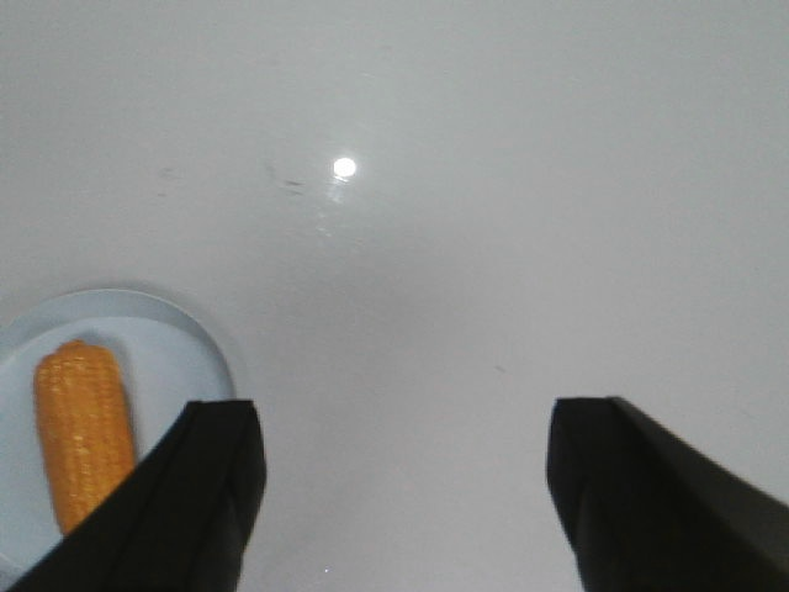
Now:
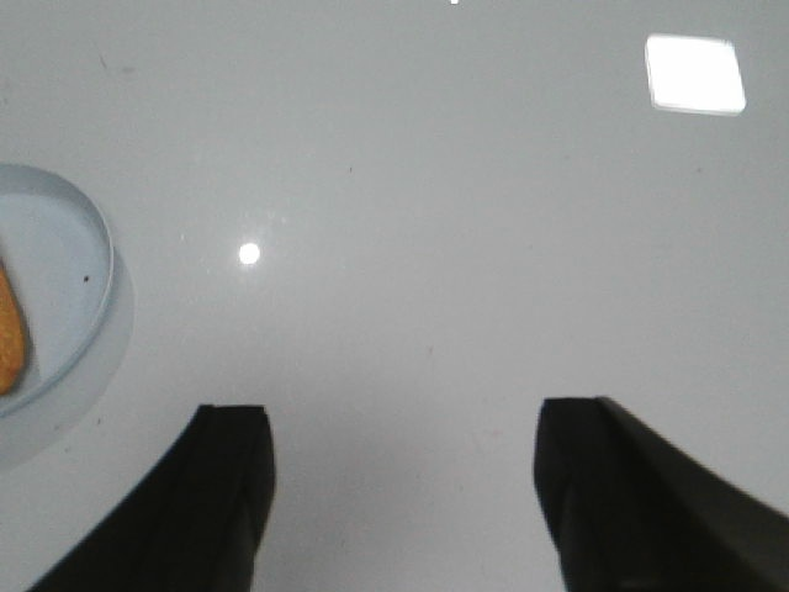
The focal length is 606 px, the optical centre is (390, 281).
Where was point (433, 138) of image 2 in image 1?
[605, 355]
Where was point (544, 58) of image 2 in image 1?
[759, 273]
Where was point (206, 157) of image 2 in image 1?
[354, 319]
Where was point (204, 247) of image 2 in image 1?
[333, 436]
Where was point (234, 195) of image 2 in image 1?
[375, 377]
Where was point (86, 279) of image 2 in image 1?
hidden
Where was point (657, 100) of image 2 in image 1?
out of view
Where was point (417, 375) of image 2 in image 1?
out of view
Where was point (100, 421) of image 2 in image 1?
out of view
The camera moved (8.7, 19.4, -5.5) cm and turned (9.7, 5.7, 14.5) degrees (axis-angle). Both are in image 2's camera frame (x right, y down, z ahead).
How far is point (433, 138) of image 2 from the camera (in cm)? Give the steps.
Match in image 1: (605, 355)
Lens distortion: small
With the camera's turn undone = (605, 355) rotated by (-9.7, -5.7, -14.5) degrees = (569, 408)
Parallax in y = 408 - 138 = 270 px
Pixels from centre = 408 - 281 = 127 px
Depth = (focal length * move down - pixels from centre * move ahead) / parallax = (606 * 19.4 - 127 * (-5.5)) / 270 = (11756.4 - (-698.5)) / 270 = 12454.9 / 270 = 46.1 cm
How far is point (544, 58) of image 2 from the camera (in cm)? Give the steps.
Match in image 1: (759, 273)
Lens distortion: small
With the camera's turn undone = (759, 273) rotated by (-9.7, -5.7, -14.5) degrees = (681, 292)
Parallax in y = 292 - 58 = 234 px
Pixels from centre = 292 - 281 = 11 px
Depth = (focal length * move down - pixels from centre * move ahead) / parallax = (606 * 19.4 - 11 * (-5.5)) / 234 = (11756.4 - (-60.5)) / 234 = 11816.9 / 234 = 50.5 cm
